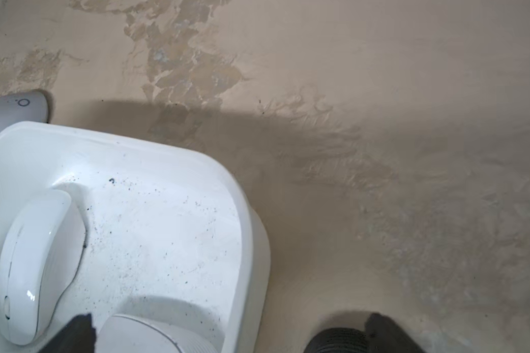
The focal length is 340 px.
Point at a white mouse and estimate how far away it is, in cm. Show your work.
Pixel: (48, 232)
Opposite edges: (0, 256), (73, 276)
Apparent span = sqrt((73 - 0)^2 + (276 - 256)^2) = 76 px
Physical span: about 5.8 cm
Depth = focal length * physical span / apparent span = 340 * 5.8 / 76 = 25.9 cm
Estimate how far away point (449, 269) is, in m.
0.178
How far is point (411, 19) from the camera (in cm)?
23.2
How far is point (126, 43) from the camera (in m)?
0.350
